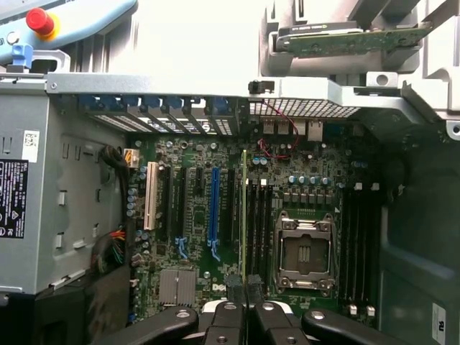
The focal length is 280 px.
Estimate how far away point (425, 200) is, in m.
0.267
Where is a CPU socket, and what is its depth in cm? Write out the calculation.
Location: (304, 262)
Edge pixels: (303, 288), (305, 219)
Apparent size = √((305 - 303)² + (288 - 219)²) = 69 px
True size ≈ 8.5 cm
Distance = focal length × true size / apparent size = 280 × 8.5 / 69 = 34.5 cm
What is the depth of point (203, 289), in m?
0.362
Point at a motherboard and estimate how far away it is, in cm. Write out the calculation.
Location: (278, 210)
Edge pixels: (136, 224), (377, 224)
Apparent size = 377 - 136 = 241 px
True size ≈ 30.5 cm
Distance = focal length × true size / apparent size = 280 × 30.5 / 241 = 35.4 cm
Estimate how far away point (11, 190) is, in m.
0.230
